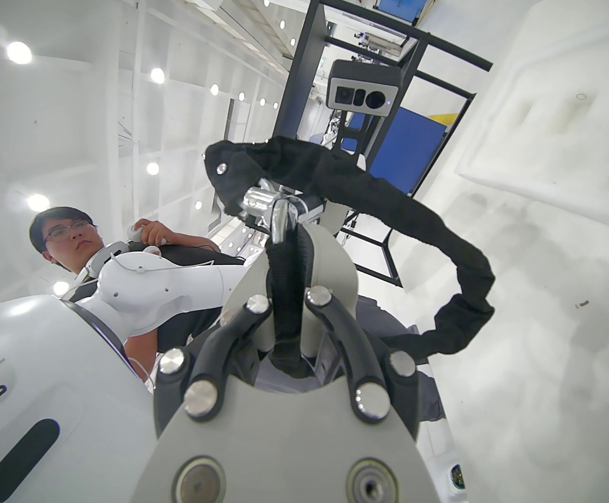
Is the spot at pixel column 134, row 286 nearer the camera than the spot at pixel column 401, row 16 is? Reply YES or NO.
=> YES
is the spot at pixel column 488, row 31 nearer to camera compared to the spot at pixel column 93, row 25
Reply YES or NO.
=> YES
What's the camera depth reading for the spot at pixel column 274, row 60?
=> From the viewpoint of this photo, the spot at pixel column 274, row 60 is 18.6 ft away.
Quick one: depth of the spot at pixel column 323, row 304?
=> The distance between the lens and the spot at pixel column 323, row 304 is 0.3 ft.
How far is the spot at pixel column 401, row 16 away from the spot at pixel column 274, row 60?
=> Measured in 3D, the distance from the spot at pixel column 401, row 16 to the spot at pixel column 274, row 60 is 10.9 ft.
